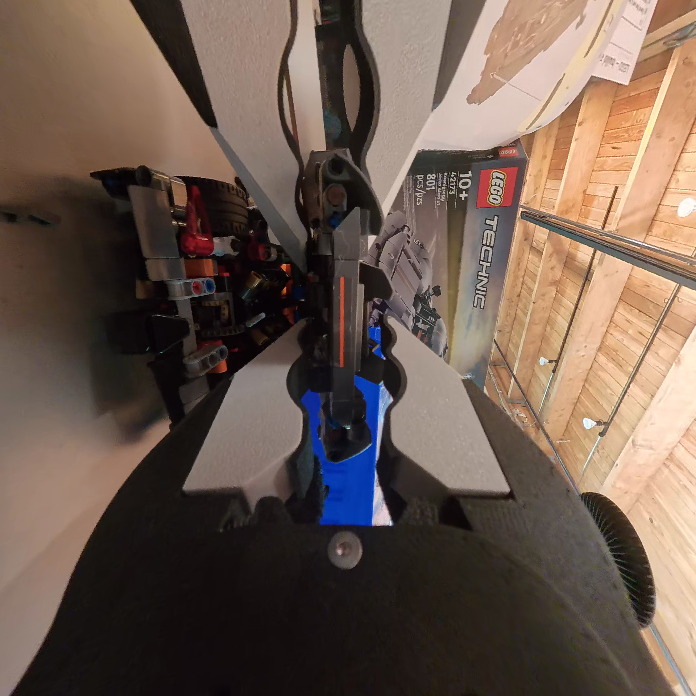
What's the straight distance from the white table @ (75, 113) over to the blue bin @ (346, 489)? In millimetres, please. ~271 mm.
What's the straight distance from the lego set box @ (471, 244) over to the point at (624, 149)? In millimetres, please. ~4305 mm.
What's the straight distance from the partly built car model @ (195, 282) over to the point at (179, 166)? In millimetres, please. ~88 mm.
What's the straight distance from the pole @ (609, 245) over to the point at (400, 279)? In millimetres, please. ~3340 mm.
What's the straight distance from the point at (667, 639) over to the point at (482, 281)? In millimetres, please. ~4247 mm.
